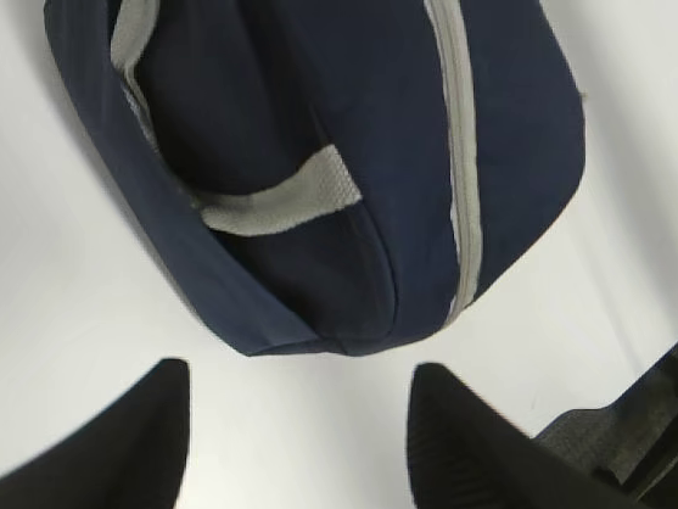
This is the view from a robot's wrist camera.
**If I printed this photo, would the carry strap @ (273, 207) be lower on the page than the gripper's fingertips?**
No.

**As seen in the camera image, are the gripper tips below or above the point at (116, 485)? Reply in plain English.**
In the camera image, the gripper tips are above the point at (116, 485).

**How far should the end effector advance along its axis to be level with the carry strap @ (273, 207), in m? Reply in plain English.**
Around 0.14 m forward.

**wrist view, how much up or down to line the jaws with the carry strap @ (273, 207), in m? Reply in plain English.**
0.01 m up in the tool frame.

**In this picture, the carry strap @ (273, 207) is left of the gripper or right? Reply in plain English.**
From what I can see, left.

